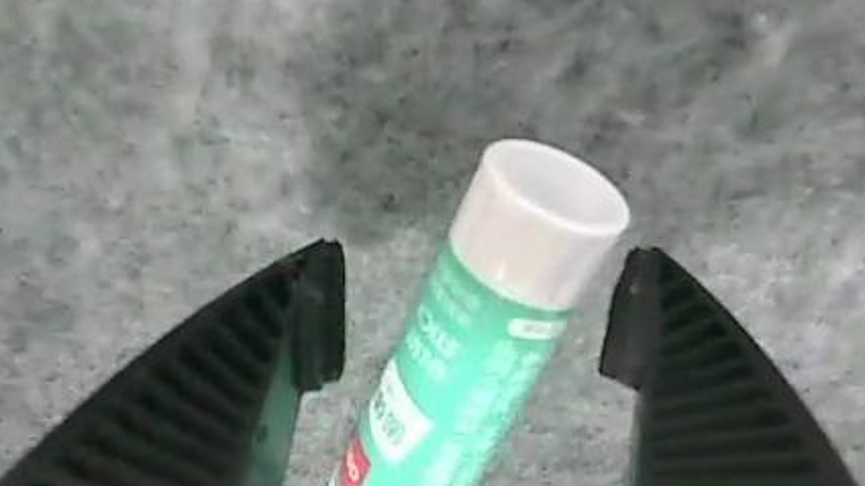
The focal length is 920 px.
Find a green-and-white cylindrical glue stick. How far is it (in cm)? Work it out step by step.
Pixel: (451, 389)
Opposite edges: (388, 359), (512, 418)
Size in pixels = √((512 - 388)² + (418 - 359)²) = 137 px
Real size ≈ 1.7 cm
Depth = focal length × real size / size in pixels = 920 × 1.7 / 137 = 11.4 cm
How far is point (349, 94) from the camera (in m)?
0.120
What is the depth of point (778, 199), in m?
0.128
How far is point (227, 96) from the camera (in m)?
0.120
